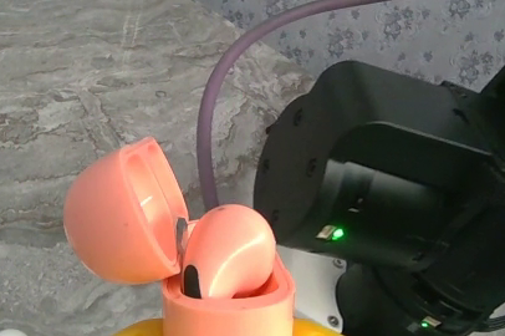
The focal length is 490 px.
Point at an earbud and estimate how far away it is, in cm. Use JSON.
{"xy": [230, 250], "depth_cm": 7.6}
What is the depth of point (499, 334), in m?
0.439
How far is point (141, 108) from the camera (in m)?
0.512
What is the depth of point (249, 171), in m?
0.495
